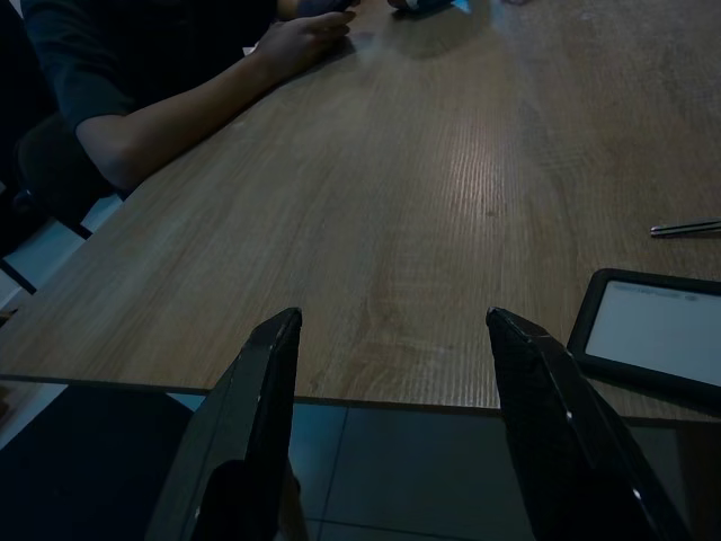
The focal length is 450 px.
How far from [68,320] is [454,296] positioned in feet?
1.026

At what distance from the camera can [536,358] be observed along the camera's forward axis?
0.085 meters

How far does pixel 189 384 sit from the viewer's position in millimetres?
266

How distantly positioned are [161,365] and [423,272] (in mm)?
175

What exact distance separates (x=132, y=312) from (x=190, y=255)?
0.065m

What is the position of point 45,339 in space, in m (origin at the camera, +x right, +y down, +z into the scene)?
(-0.251, 0.056, 0.355)

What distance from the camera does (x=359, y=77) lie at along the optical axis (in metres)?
0.570

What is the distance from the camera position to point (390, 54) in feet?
1.961

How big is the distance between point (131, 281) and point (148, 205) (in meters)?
0.138

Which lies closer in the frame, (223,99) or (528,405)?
(528,405)

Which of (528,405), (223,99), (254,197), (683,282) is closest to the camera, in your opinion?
(528,405)

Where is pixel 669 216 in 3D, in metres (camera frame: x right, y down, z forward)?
(0.166, -0.028, 0.243)

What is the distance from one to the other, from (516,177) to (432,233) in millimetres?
75

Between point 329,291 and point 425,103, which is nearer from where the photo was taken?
point 329,291

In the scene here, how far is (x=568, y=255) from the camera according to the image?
24.7 cm

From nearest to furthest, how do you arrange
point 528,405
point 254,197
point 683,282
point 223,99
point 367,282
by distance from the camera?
point 528,405 < point 683,282 < point 367,282 < point 254,197 < point 223,99

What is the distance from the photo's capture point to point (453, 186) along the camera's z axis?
331mm

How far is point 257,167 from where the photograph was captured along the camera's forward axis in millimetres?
464

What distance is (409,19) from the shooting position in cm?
69.6

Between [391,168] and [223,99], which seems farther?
[223,99]

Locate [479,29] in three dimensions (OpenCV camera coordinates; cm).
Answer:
(14.6, -29.7, 56.0)

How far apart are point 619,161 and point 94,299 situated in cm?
40.9

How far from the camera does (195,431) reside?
70 mm
